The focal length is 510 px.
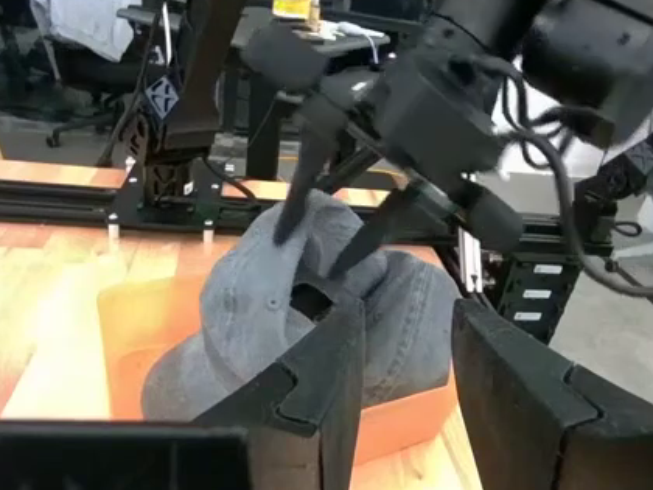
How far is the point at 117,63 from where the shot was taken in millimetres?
2919

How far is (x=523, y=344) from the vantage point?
0.079m

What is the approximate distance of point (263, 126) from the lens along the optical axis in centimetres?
112.3

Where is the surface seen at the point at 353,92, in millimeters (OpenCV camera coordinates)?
(16, -85, 279)

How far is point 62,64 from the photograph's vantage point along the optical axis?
286.6cm

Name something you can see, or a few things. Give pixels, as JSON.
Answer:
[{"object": "hat", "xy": [252, 310]}]

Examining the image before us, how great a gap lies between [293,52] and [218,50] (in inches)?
10.58

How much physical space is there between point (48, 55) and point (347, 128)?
10.407 ft

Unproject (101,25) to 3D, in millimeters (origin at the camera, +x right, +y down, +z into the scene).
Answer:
(-1216, -1195, 2806)

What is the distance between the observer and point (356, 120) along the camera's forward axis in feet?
0.893

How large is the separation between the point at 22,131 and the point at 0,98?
0.283 m

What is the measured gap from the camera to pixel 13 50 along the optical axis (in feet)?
10.155

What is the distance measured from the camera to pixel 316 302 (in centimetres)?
36.4

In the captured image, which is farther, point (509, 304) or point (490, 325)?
point (509, 304)

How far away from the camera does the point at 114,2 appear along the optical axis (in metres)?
2.802

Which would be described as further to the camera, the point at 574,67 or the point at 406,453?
the point at 406,453

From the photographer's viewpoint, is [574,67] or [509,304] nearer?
[574,67]

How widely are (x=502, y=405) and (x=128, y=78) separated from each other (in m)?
3.250
